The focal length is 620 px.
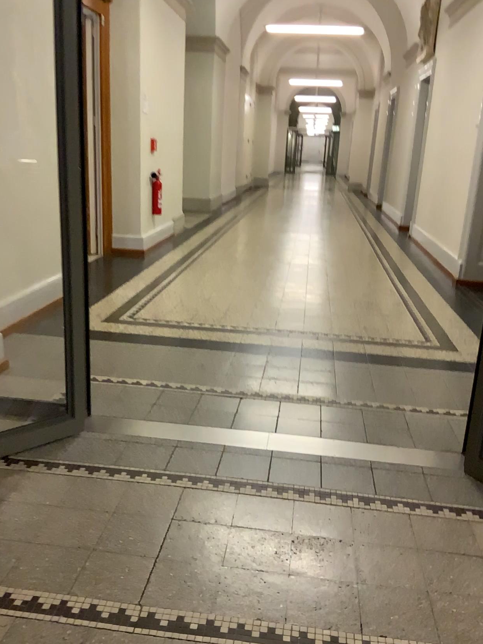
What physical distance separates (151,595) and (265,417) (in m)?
1.30

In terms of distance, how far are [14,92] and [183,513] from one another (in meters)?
2.93

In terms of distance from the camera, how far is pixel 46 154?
4255 millimetres

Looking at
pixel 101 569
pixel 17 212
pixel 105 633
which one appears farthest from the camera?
pixel 17 212

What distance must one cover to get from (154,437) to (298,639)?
48.0 inches

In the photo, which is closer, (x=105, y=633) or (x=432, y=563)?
(x=105, y=633)

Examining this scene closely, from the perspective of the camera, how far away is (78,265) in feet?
8.05

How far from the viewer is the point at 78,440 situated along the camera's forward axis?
102 inches

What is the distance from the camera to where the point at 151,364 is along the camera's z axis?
3.57 m

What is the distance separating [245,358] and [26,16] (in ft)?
8.42

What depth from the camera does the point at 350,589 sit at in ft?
5.89

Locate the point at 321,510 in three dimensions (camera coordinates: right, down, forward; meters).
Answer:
(0.28, 0.66, 2.19)

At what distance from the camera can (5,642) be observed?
155 centimetres

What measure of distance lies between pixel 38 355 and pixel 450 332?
9.43 ft

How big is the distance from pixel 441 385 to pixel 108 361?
189cm

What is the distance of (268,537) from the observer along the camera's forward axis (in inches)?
79.5

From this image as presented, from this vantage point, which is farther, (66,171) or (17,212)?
(17,212)

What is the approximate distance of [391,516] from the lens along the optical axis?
2170 millimetres

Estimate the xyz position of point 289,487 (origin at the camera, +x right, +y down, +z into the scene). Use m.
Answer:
(0.18, 0.62, 2.33)

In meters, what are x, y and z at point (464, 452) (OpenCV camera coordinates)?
(0.90, 0.52, 2.51)

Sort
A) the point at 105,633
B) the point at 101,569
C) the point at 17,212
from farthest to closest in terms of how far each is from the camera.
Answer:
the point at 17,212
the point at 101,569
the point at 105,633

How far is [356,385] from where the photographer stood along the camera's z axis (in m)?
3.42
